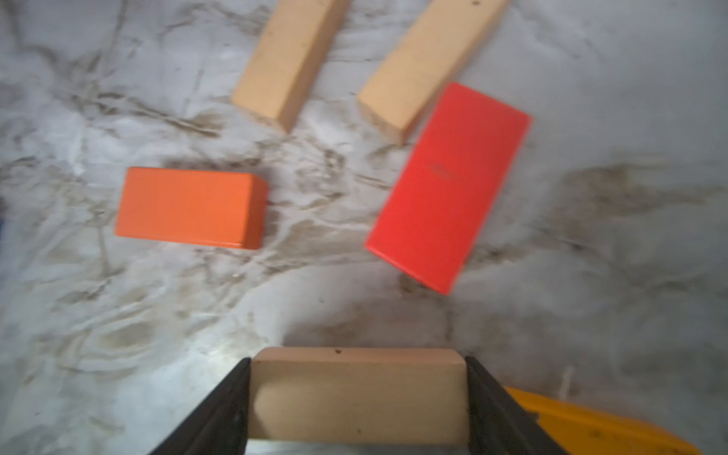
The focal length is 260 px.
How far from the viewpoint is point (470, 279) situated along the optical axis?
103 mm

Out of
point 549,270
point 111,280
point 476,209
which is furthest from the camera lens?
point 111,280

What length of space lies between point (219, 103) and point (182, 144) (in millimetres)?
27

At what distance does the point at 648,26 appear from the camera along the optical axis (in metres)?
0.110

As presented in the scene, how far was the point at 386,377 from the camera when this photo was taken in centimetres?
8.7

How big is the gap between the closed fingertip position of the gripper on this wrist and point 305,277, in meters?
0.041

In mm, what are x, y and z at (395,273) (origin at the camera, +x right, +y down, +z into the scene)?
(15, 19, 108)

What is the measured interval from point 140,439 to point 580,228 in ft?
0.665

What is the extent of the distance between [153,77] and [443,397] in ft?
0.641

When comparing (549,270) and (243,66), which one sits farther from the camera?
(243,66)

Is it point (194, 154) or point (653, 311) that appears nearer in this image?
point (653, 311)

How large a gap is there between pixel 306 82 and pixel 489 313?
0.122 metres

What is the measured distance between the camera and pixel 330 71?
0.124 m

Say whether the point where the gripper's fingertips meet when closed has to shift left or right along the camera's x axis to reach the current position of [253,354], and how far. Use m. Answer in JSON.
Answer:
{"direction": "left", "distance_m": 0.044}

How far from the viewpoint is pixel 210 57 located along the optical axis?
13.4 centimetres

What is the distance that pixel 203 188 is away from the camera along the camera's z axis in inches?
4.20

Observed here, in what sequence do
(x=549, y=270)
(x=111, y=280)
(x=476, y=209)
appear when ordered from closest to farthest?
(x=476, y=209), (x=549, y=270), (x=111, y=280)

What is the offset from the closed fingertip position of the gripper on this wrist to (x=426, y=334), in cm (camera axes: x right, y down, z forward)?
(2.8, -0.9, 0.8)

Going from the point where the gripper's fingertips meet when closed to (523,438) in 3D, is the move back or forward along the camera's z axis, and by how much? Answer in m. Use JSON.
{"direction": "back", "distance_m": 0.034}

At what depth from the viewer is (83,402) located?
0.116 m

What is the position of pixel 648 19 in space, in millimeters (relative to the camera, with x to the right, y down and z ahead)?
(125, -83, 110)

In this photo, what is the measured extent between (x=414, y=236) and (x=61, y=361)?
0.173 meters

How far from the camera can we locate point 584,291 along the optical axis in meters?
0.098

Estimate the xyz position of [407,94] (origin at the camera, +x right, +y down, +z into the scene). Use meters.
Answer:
(0.020, -0.050, 0.104)

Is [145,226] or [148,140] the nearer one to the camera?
[145,226]

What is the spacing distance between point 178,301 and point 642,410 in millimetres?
188

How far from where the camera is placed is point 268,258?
115 mm
